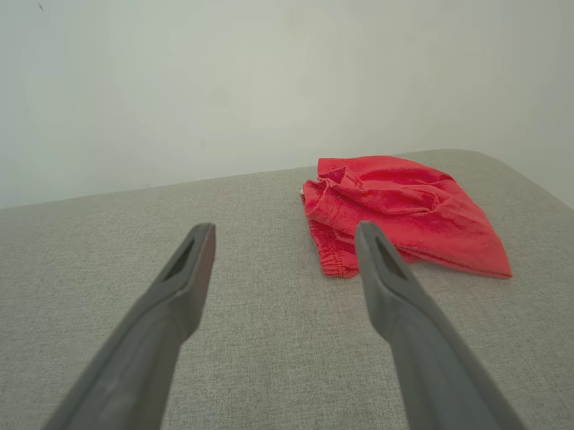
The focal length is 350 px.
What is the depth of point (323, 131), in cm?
60.6
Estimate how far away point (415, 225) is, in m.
0.277
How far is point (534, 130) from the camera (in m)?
0.638
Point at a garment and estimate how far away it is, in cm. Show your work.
Pixel: (387, 191)
Edge pixels: (306, 215), (486, 217)
Size in pixels = sqrt((486 - 306)^2 + (217 - 215)^2) = 180 px
Physical size: about 15.0 cm
Distance = focal length * physical size / size in pixels = 350 * 15.0 / 180 = 29.2 cm
